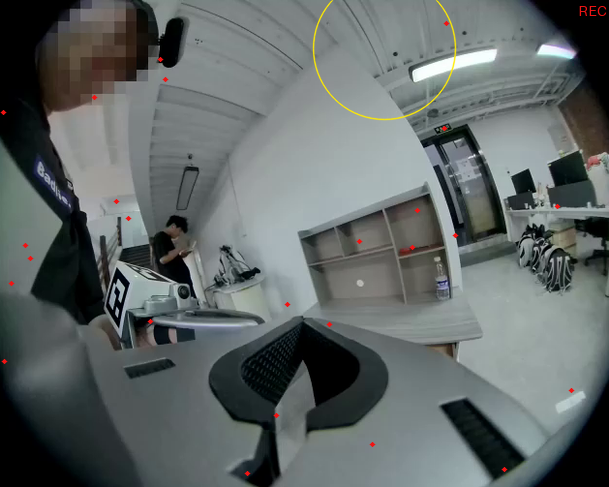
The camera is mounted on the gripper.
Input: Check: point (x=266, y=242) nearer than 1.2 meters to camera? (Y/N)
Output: N.
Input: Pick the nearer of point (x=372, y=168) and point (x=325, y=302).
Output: Point (x=372, y=168).
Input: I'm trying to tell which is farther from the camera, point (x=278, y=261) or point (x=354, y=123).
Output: Point (x=278, y=261).
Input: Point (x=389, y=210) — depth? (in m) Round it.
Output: About 0.81 meters.
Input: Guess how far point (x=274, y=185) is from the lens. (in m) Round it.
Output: About 1.39 meters.
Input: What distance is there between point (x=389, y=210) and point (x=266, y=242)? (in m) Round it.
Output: About 1.24 meters.
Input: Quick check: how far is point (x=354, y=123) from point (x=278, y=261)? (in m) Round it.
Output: About 1.40 meters.
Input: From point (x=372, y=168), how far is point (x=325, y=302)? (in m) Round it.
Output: About 1.04 meters.
